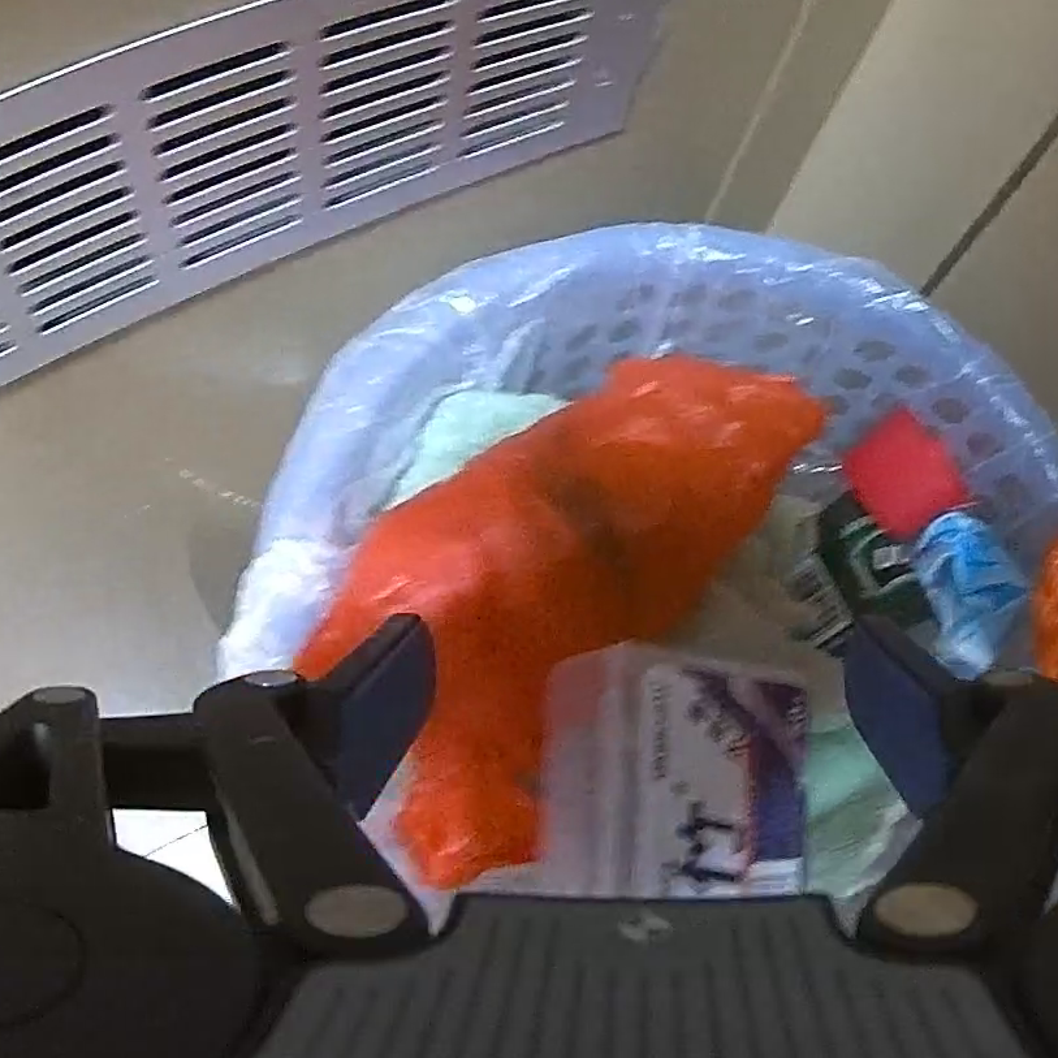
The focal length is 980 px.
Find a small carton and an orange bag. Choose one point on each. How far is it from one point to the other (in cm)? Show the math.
Small carton: pixel (679, 772), depth ≈ 19.9 cm
Orange bag: pixel (565, 538), depth ≈ 21.5 cm
Difference across the image ≈ 5.5 cm
Depth difference = 21.5 - 19.9 = 1.6 cm
Straight-line distance = √(difference across the image² + depth difference²) = √(5.5² + 1.6²) = 5.7 cm
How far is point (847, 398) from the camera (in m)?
0.32
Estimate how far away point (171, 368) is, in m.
0.23
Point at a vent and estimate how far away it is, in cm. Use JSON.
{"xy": [214, 160], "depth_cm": 18.6}
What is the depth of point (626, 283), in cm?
28.7
